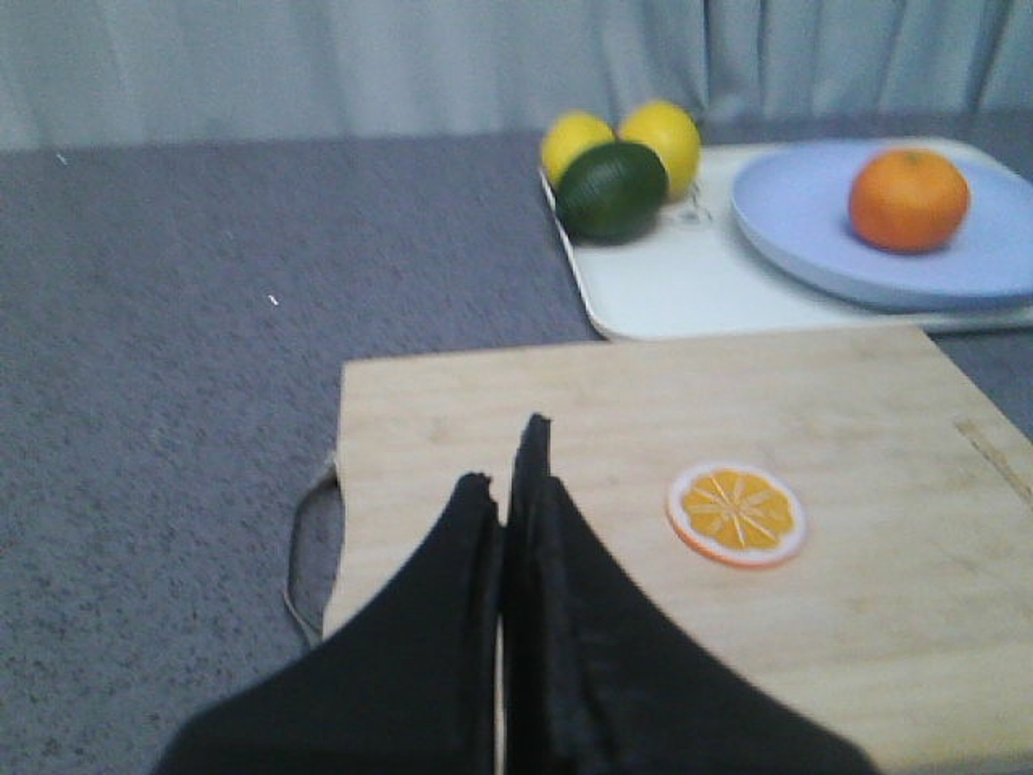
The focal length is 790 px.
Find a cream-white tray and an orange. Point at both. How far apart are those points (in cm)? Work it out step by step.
Cream-white tray: pixel (694, 278), depth ~ 53.1 cm
Orange: pixel (909, 194), depth ~ 51.4 cm
Difference across the image ~ 14.4 cm
Depth difference = 53.1 - 51.4 = 1.7 cm
Distance = sqrt(difference across the image**2 + depth difference**2) = sqrt(14.4**2 + 1.7**2) = 14.5 cm
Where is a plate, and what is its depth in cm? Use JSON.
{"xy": [791, 194], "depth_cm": 62.3}
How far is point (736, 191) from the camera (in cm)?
57.1
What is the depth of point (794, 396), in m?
0.41
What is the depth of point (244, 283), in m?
0.53
